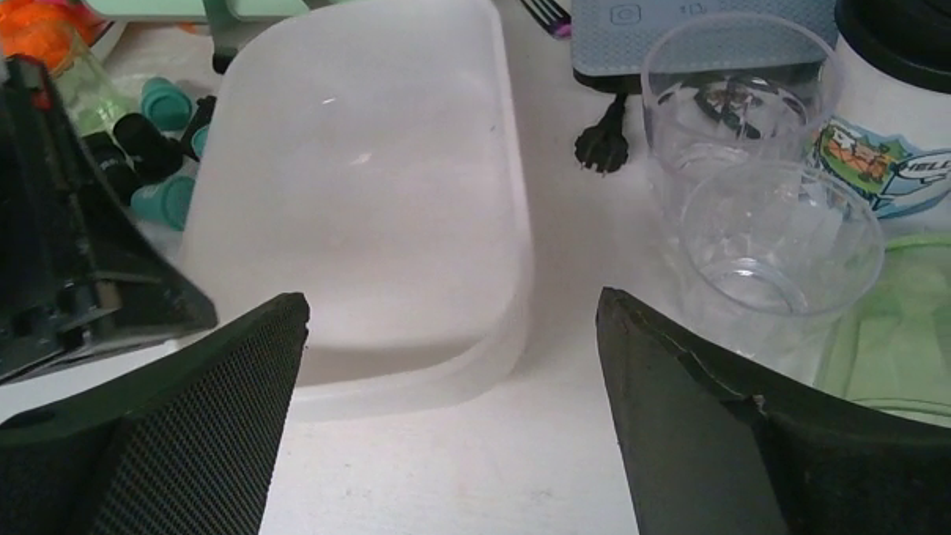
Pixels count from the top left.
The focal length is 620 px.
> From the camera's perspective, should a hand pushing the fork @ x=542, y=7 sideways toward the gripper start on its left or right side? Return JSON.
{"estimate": "right"}
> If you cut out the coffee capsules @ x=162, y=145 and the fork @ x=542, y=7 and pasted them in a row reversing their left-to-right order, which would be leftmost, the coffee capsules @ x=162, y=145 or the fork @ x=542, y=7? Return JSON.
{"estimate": "the fork"}
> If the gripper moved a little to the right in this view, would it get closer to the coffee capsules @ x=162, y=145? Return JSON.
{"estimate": "no"}
